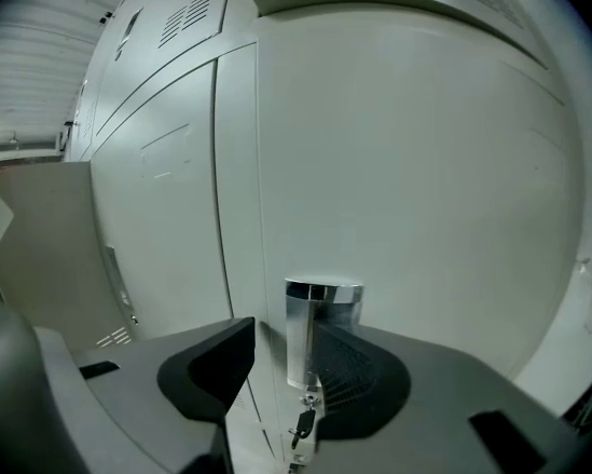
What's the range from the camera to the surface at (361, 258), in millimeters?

78 mm.

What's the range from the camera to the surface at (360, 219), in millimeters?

74 mm.

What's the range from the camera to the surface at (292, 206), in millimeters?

80 mm.

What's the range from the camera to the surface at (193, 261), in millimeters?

106 mm.

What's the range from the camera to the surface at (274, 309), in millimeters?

97 mm.

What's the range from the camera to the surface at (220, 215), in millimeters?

91 mm.

